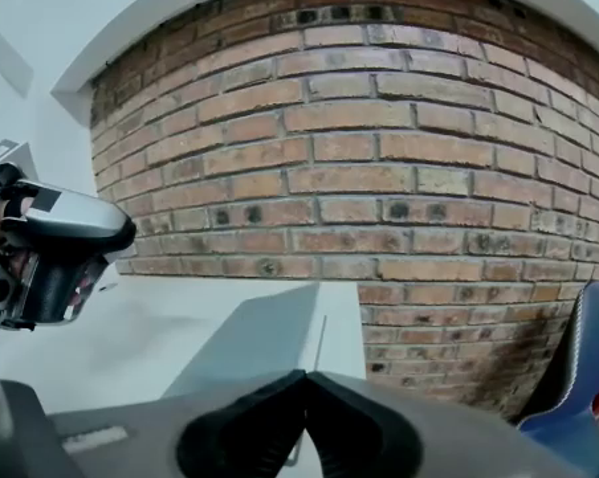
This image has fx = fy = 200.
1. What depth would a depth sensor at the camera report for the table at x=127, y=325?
about 28.6 cm
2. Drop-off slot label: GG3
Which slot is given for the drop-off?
The drop-off slot is GG3.
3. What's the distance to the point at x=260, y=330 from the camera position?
about 27.4 cm
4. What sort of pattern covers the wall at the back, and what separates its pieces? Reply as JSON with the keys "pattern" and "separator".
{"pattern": "rows of staggered bricks", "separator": "pale mortar lines"}
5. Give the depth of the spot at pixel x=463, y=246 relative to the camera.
about 35.0 cm
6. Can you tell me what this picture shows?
A wide-angle view past dark gripper fingers shows a white surface in front of a brick wall, with a silver and black device on the left and part of something blue on the right.
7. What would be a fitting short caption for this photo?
Gripper facing a brick wall
